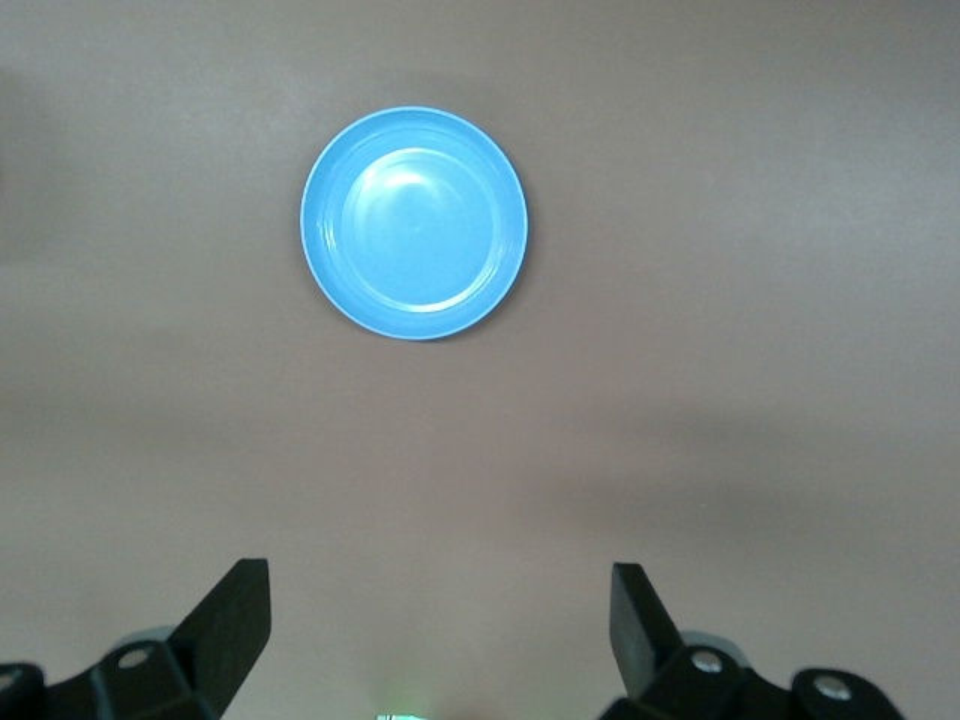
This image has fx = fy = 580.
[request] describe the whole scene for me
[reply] A shiny light-blue plate sits on a mostly bare taupe surface with soft shadows and some glare. Two black gripper fingers with metal screws reach in from the bottom corners. A small bright greenish sliver of something shows at the bottom edge between them.
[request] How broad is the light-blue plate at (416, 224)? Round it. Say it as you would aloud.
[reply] twenty centimetres
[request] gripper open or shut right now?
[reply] It's open, with the two fingers spread apart.
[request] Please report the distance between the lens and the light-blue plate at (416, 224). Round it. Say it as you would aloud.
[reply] fifty-two centimetres
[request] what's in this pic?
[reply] A round blue plate on a plain greyish-brown surface, with two black gripper fingers at the bottom of the frame.
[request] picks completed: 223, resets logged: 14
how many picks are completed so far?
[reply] 223 picks are completed.
